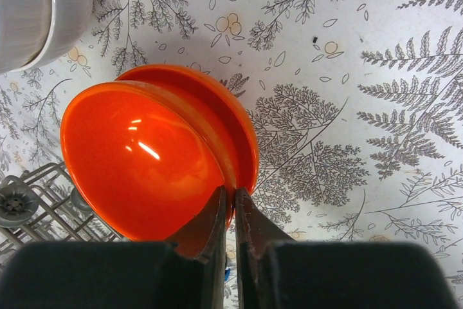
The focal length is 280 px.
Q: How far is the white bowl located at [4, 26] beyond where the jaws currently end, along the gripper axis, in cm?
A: 4.8 centimeters.
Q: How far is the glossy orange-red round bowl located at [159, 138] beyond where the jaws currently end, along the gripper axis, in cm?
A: 4.2 centimeters.
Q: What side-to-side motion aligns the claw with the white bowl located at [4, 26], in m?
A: 0.106 meters left.
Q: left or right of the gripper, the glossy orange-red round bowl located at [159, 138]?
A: Left.
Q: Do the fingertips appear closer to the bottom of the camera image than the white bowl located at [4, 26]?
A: Yes.
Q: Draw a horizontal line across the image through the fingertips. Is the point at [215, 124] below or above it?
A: Above.
